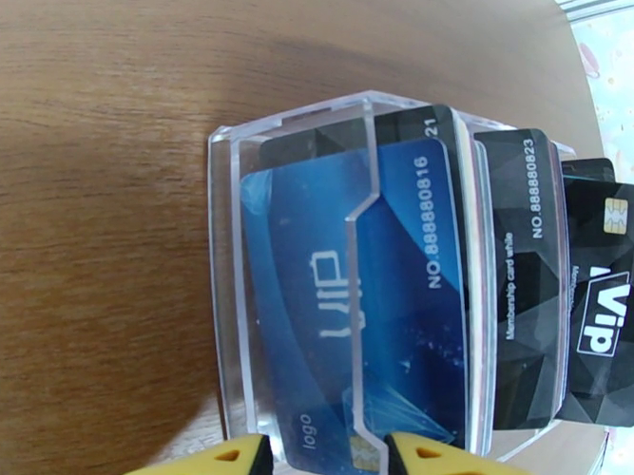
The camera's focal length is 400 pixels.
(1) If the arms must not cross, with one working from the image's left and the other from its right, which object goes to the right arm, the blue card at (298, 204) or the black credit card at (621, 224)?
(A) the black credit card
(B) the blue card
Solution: (A) the black credit card
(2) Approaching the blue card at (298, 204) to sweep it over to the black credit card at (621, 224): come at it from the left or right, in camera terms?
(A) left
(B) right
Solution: (A) left
